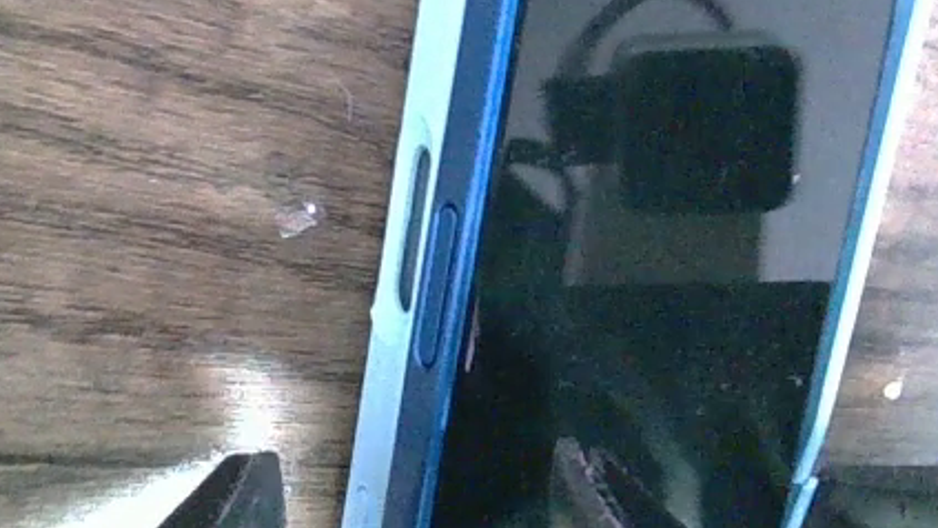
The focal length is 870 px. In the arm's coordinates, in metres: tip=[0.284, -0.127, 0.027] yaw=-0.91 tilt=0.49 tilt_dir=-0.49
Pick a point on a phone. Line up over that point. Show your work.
Phone: at (673, 12)
Where the gripper would land: (398, 479)
Offset right in the picture: about 0.036 m
Offset up in the picture: about 0.052 m
Picture right, in the arm's axes = (cos(yaw), sin(yaw)) = (cos(-0.91), sin(-0.91)) = (0.614, -0.790)
Picture up, in the arm's axes = (-sin(yaw), cos(yaw)) = (0.790, 0.614)
Move = offset right * picture right + offset up * picture up = 0.036 * (0.614, -0.790) + 0.052 * (0.790, 0.614) = (0.063, 0.003) m
New position = tip + move = (0.284, -0.127) + (0.063, 0.003) = (0.347, -0.124) m
Length of the move = sqrt(0.063^2 + 0.003^2) = 0.063 m
Lined up before the move (within 0.02 m)? 0.063 >= 0.02, so no
